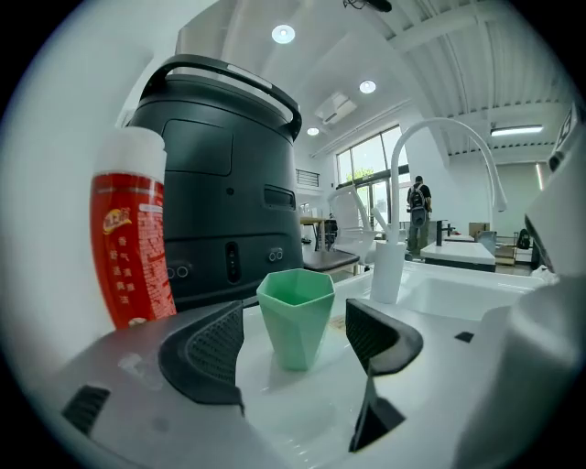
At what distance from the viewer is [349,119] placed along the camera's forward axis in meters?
4.468

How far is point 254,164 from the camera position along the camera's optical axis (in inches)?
12.37

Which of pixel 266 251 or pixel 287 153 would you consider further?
pixel 287 153

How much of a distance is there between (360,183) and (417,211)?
138.22 inches

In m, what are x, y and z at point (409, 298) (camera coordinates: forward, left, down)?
(0.220, -0.233, 0.131)

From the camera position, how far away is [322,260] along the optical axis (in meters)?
0.805

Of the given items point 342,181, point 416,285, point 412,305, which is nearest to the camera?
point 412,305

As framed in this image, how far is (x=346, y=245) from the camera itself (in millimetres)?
1056

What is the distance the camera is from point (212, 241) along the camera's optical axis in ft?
0.838

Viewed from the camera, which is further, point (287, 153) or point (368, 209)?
point (368, 209)

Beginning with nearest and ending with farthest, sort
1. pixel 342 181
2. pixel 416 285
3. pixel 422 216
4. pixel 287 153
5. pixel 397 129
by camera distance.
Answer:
pixel 416 285
pixel 287 153
pixel 422 216
pixel 397 129
pixel 342 181

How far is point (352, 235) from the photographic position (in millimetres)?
1017

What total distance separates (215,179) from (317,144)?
754.7 centimetres

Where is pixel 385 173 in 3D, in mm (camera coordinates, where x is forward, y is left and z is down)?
(4395, -3382, -2276)

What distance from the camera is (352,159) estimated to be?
551.6 centimetres

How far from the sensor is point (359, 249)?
35.65 inches

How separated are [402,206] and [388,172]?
137.7cm

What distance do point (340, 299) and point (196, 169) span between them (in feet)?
1.229

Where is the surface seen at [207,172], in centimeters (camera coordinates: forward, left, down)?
(24.0, 17.9, -12.6)

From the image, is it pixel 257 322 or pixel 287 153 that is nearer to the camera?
pixel 257 322

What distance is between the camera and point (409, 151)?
3.341 metres

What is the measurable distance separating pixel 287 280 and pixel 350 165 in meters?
6.853

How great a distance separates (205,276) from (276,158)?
354mm
